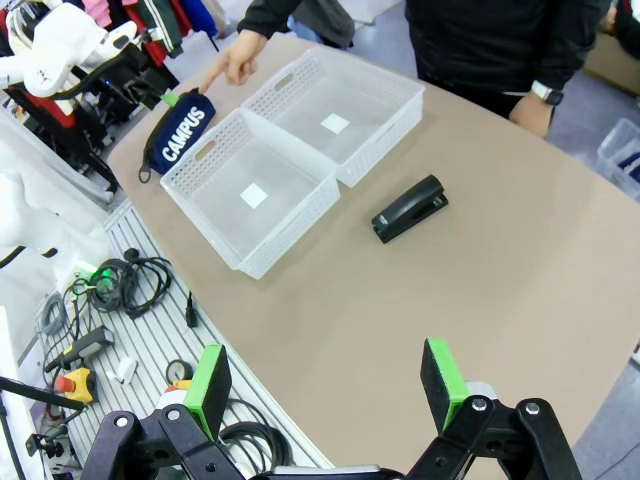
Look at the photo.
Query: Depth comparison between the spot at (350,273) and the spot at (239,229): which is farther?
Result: spot at (239,229)
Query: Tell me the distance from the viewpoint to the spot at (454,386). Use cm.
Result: 10
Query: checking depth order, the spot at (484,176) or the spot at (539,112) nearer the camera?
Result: spot at (484,176)
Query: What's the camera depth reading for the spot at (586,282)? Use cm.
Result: 41
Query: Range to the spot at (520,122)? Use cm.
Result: 64
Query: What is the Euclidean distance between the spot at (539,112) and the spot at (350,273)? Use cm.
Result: 51
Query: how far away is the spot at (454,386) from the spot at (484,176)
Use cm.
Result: 50
